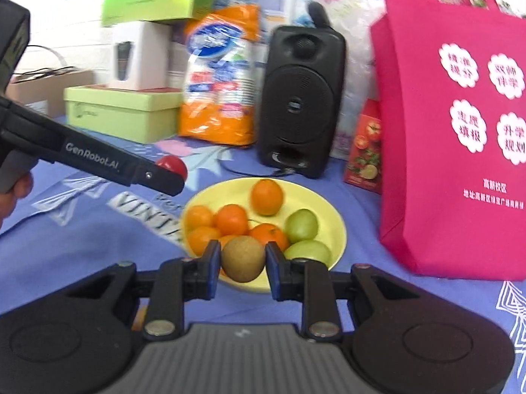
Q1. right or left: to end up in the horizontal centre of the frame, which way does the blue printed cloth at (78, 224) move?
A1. right

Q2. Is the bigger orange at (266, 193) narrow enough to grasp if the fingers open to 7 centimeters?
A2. yes

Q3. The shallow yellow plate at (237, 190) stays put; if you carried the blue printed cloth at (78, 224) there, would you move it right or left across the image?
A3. right

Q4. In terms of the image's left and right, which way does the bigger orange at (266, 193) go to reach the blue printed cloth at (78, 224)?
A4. left

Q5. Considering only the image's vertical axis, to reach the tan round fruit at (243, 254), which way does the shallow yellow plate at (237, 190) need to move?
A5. down

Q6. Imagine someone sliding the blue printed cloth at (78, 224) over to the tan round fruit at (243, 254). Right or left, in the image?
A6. right

